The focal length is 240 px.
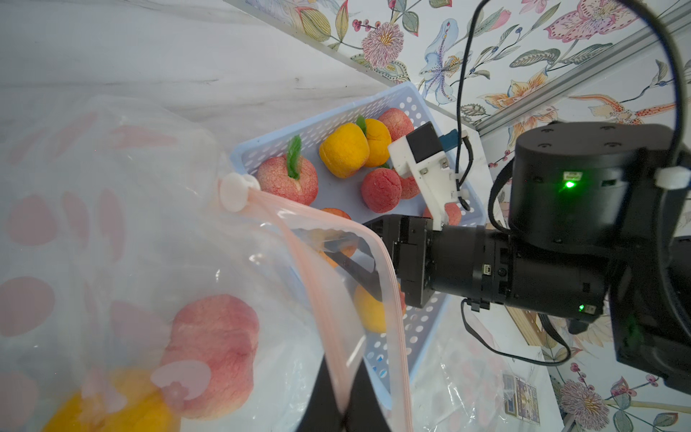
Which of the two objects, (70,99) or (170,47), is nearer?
(70,99)

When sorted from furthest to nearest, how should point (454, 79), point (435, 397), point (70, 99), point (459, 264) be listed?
point (454, 79) → point (435, 397) → point (70, 99) → point (459, 264)

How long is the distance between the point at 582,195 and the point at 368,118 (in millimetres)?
291

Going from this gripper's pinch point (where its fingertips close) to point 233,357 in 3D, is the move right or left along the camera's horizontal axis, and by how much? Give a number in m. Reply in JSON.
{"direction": "left", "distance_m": 0.071}

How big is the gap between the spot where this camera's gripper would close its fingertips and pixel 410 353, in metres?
0.198

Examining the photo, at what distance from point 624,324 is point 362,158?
246mm

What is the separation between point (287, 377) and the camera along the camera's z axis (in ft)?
0.723

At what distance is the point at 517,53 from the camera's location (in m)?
0.548

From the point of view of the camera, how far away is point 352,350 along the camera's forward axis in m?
0.082

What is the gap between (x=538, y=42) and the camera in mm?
526

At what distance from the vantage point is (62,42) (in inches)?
8.41

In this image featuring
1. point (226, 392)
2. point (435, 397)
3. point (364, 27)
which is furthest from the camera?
point (364, 27)

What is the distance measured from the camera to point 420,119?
39.7cm

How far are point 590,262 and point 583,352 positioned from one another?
25.99 inches

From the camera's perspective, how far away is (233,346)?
0.162m

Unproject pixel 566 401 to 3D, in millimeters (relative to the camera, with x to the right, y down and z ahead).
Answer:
(543, 433, 584)

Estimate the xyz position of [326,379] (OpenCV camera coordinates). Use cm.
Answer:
(-0.4, 4.6, 7.0)

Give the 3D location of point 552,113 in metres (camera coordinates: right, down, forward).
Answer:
(0.563, -0.242, 0.646)

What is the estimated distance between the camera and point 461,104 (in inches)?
27.04

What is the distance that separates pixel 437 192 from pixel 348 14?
1.158 ft

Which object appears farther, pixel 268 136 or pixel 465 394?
pixel 465 394

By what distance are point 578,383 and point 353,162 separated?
751mm

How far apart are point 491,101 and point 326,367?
81.3cm

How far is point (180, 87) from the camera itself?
10.28 inches

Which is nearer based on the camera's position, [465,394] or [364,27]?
[465,394]

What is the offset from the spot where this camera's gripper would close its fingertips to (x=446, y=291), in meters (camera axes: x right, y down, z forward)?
(0.083, 0.010, 0.098)

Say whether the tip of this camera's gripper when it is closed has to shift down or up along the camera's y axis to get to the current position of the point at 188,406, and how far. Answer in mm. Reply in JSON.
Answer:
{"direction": "down", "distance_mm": 63}
